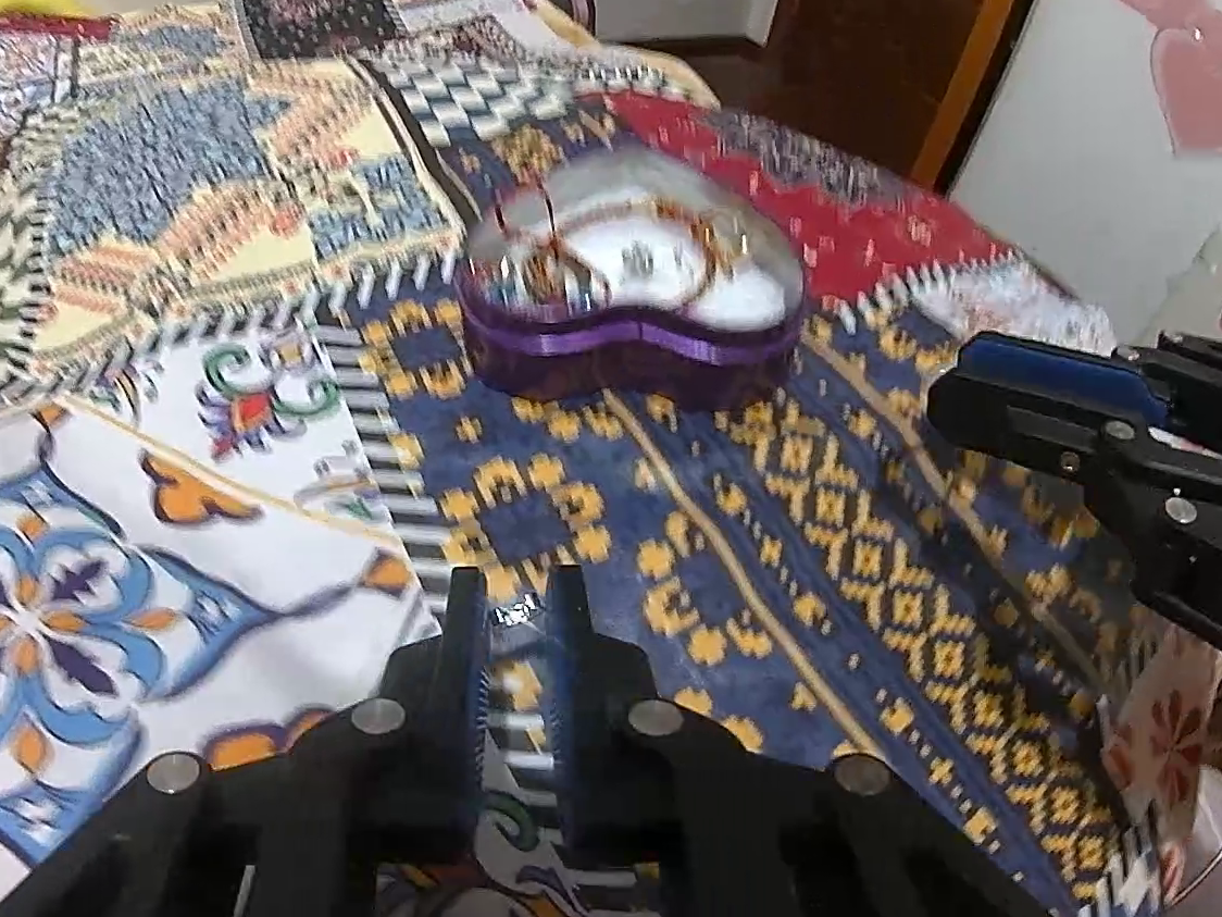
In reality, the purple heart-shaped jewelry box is 0.10 m wide.
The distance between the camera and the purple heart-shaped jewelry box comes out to 0.17 m.
